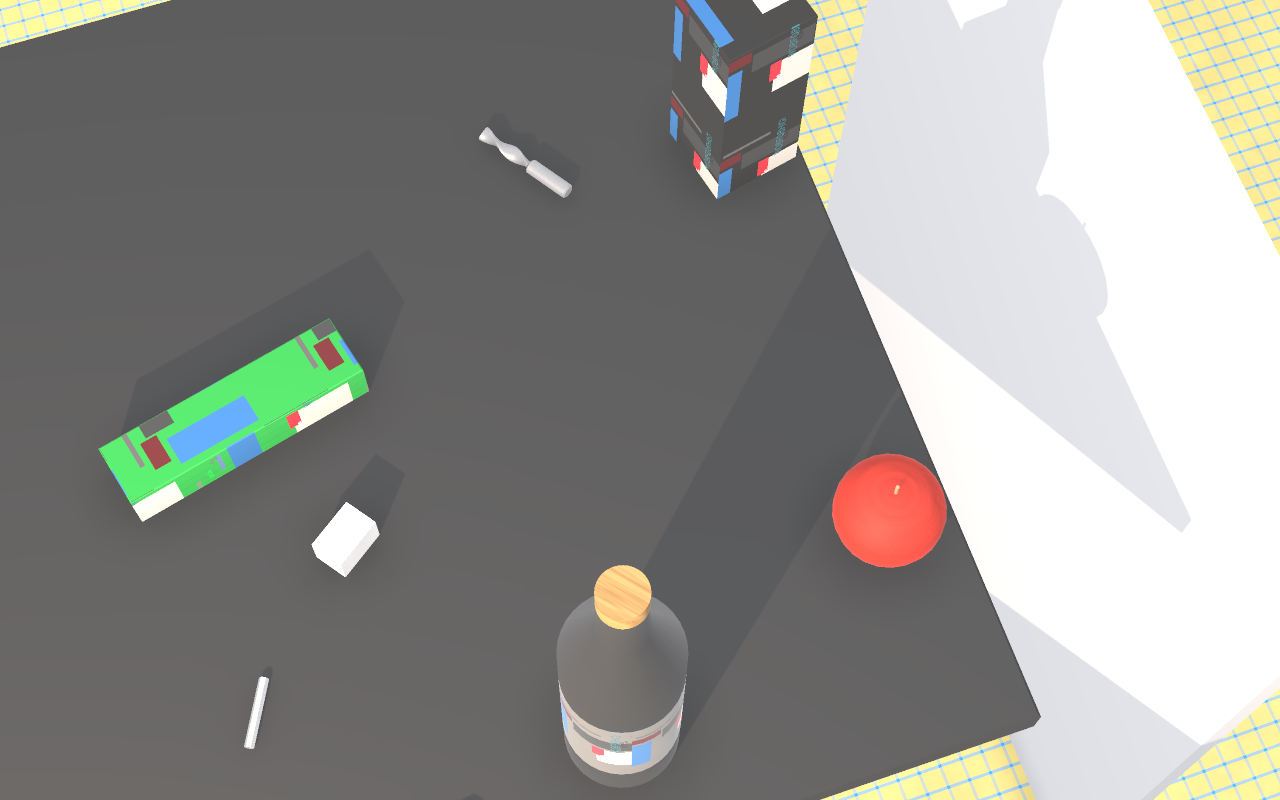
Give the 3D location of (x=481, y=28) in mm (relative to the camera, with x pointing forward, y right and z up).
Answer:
(1574, -120, 281)

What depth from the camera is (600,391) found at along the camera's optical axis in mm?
1459

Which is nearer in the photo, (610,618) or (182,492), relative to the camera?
(610,618)

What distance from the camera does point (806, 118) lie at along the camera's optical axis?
100.73 inches

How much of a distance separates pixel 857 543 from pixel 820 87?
1302mm

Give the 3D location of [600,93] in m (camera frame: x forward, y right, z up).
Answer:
(1.553, -0.030, 0.229)

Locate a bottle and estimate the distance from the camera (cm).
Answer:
[622,681], 115.7 cm

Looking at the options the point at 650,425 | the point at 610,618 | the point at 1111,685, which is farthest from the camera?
the point at 1111,685

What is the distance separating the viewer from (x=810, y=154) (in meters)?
2.539

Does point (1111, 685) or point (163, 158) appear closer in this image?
point (163, 158)

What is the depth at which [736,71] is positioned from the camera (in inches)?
53.65

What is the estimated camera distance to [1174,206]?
1.420m

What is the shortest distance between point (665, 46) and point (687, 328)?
0.235 meters

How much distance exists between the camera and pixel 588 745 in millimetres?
1268

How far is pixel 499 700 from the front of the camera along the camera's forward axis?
137.3cm

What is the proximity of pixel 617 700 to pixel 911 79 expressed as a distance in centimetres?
90.0

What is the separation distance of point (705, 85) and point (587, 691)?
0.454m

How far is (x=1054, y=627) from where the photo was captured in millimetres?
1981
